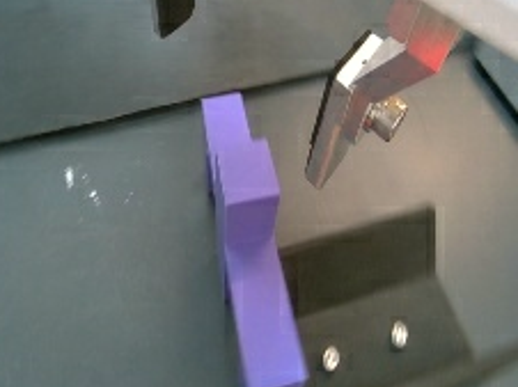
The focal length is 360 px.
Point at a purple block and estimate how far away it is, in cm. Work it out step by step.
Pixel: (244, 177)
Endpoints: (223, 260), (275, 253)
Apparent span = √((275 − 223)² + (260 − 253)²) = 52 px
Physical span ≈ 3.1 cm
Distance from the camera = focal length × physical span ÷ apparent span = 360 × 3.1 ÷ 52 = 21.5 cm
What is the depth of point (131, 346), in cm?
25.2
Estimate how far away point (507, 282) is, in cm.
27.2
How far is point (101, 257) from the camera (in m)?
0.285
